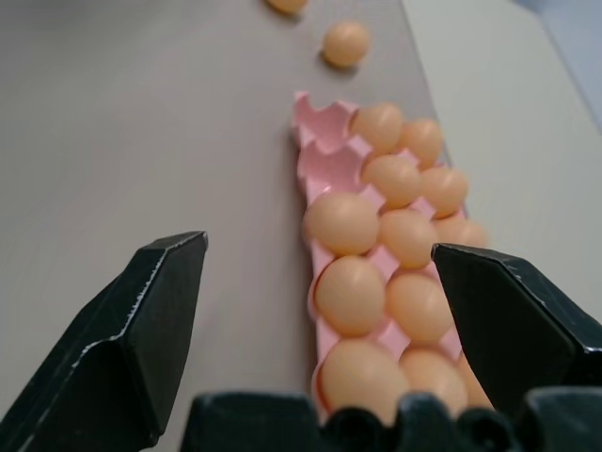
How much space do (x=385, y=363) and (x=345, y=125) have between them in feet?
0.58

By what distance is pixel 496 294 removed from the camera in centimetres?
7.4

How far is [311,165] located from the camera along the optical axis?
0.26 metres

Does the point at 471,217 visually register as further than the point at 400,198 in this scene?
Yes

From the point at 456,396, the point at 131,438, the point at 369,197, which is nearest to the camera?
the point at 131,438

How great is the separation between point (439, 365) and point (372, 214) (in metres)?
0.09

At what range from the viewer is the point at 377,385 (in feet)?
0.56

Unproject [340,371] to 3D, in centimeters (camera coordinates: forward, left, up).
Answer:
(17.8, -2.1, -7.0)

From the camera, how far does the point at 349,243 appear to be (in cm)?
21.0

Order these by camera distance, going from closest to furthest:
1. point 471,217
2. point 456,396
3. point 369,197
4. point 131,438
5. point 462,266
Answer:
1. point 131,438
2. point 462,266
3. point 456,396
4. point 369,197
5. point 471,217

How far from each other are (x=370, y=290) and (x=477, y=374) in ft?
0.38

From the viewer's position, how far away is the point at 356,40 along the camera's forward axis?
329 mm

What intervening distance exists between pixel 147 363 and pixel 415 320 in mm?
175

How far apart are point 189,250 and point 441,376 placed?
0.17 m

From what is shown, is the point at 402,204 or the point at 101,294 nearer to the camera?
the point at 101,294

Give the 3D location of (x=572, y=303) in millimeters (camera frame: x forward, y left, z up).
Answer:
(64, -48, -14)

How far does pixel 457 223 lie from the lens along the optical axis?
0.26 meters

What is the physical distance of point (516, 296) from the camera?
6.8 centimetres

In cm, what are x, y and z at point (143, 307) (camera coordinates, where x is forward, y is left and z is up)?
(6.2, 2.6, -1.4)

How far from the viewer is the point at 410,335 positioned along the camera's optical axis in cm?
21.0

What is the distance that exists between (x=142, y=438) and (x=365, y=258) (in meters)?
0.17

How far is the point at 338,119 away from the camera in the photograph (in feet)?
0.94

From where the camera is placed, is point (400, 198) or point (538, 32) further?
point (538, 32)
